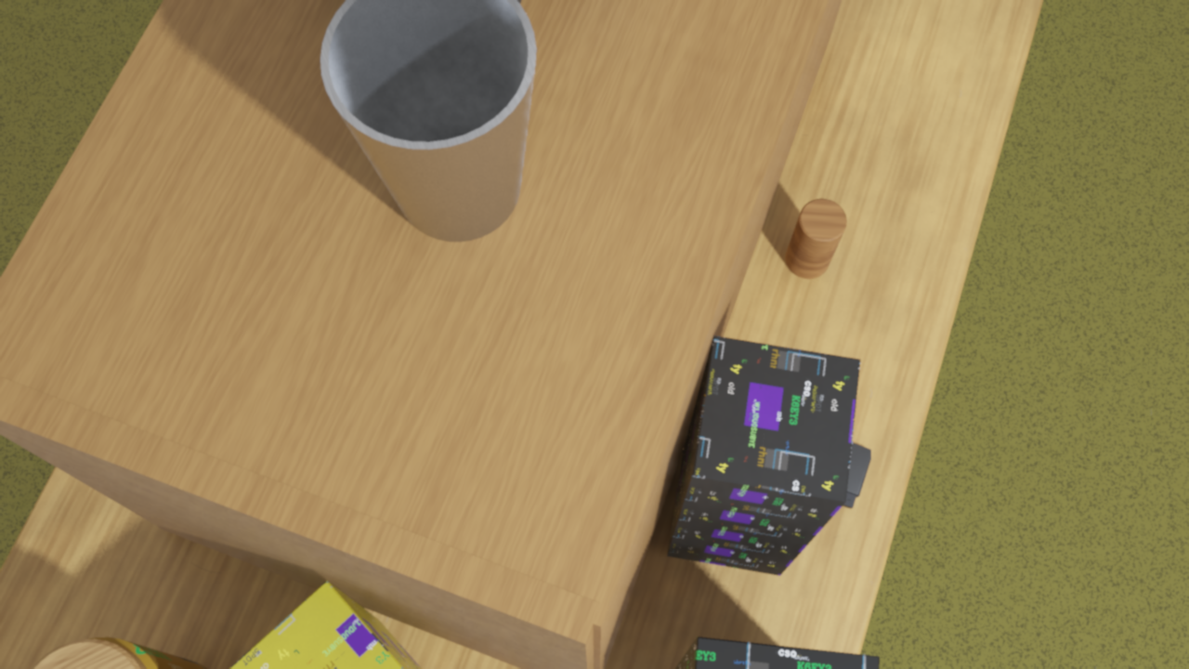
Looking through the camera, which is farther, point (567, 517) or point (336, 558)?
point (336, 558)

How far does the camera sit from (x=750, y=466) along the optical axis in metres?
0.581

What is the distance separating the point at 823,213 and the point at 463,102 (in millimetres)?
339

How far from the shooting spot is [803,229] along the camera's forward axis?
2.612 feet

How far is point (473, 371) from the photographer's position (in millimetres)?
518

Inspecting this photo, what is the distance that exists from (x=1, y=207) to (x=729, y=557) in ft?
5.209

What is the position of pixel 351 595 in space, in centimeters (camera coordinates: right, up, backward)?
(-14.2, -15.2, -70.9)

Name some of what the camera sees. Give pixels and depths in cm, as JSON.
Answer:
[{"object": "cylinder", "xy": [816, 238], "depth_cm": 79.3}, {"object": "box", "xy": [764, 454], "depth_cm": 58.3}]

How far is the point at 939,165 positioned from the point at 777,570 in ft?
1.070

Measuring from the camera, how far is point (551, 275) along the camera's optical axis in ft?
1.749

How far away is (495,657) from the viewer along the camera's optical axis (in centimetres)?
75.1

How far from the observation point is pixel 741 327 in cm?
84.1

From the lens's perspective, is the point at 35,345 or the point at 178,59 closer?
the point at 35,345

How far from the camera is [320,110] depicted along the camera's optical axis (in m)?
0.562

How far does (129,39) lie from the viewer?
2.028 m

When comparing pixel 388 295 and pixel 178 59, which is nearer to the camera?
pixel 388 295

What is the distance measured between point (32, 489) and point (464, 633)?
133.4 centimetres

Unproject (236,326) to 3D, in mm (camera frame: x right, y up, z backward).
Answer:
(-155, 3, -525)
